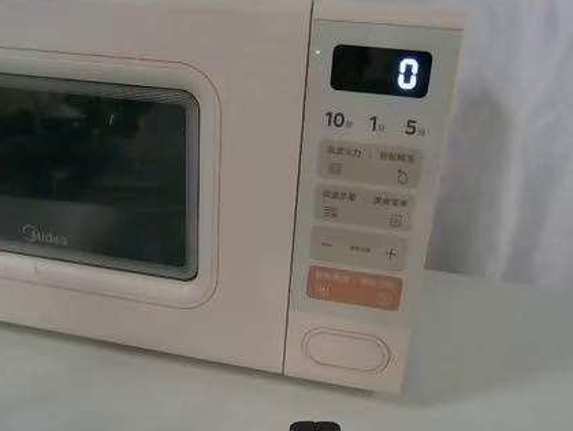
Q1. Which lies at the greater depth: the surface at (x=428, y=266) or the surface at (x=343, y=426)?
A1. the surface at (x=428, y=266)

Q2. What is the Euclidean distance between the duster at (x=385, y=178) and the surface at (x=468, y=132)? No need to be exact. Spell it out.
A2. can't see any duster

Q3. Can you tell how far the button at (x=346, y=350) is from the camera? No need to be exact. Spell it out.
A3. thirty-five centimetres

